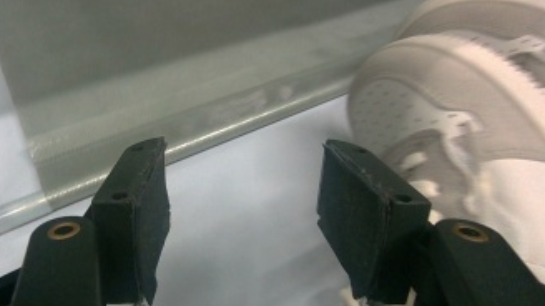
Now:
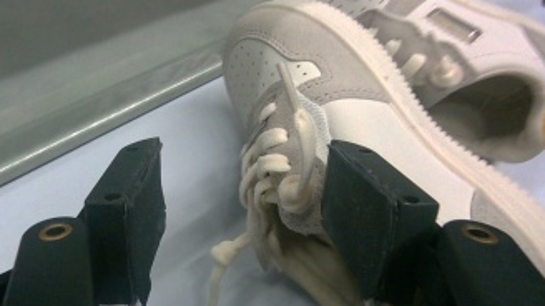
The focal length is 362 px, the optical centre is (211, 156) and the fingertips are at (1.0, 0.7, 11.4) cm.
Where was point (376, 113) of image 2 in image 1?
out of view
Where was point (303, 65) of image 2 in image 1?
[457, 115]
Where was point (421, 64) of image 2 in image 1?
out of view
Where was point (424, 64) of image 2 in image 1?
out of view
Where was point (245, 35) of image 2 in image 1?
[383, 74]
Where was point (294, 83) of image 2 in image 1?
[448, 135]
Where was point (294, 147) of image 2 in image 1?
[450, 204]
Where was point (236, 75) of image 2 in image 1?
[367, 112]
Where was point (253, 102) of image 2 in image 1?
[388, 144]
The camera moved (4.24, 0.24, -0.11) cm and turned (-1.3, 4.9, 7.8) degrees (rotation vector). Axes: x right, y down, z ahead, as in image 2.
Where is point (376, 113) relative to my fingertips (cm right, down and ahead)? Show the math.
Match in image 1: out of view, so can't triangulate
Estimated depth ≈ 12.0 cm
Right of the camera = (x - centre x) × depth / focal length = (376 - 211) × 12.0 / 362 = 5.5 cm
Down from the camera = (y - centre y) × depth / focal length = (113 - 156) × 12.0 / 362 = -1.4 cm
From the fingertips = (right, down, depth) - fingertips = (5.5, -1.4, 12.0) - (1.0, 0.7, 11.4) = (4.5, -2.1, 0.6) cm
If I closed now, would that point be between the fingertips? no
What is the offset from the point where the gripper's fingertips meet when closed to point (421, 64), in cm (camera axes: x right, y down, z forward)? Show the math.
Match in image 1: out of view, so can't triangulate
Estimated depth ≈ 17.0 cm
Right of the camera ≈ 10.0 cm
Down from the camera ≈ -4.4 cm
From the fingertips = (right, down, depth) - fingertips = (10.0, -4.4, 17.0) - (1.0, 0.7, 11.4) = (9.0, -5.1, 5.6) cm
If I closed now, would that point be between the fingertips? no
